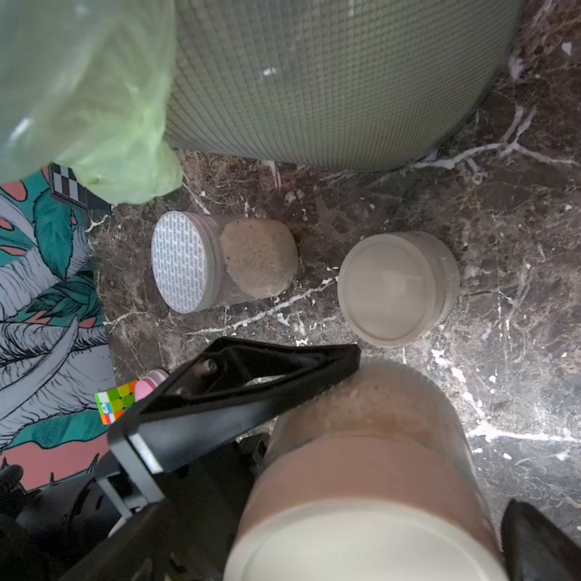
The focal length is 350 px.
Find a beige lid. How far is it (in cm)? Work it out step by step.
Pixel: (340, 561)
Opposite edges: (228, 560), (500, 560)
Apparent span = 500 − 228 = 272 px
True span ≈ 6.8 cm
Distance = focal length × true span ÷ apparent span = 350 × 6.8 ÷ 272 = 8.8 cm
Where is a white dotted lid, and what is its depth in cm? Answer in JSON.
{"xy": [178, 253], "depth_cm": 30.4}
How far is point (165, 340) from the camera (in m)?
0.56
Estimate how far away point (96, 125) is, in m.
0.10
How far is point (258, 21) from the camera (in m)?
0.11
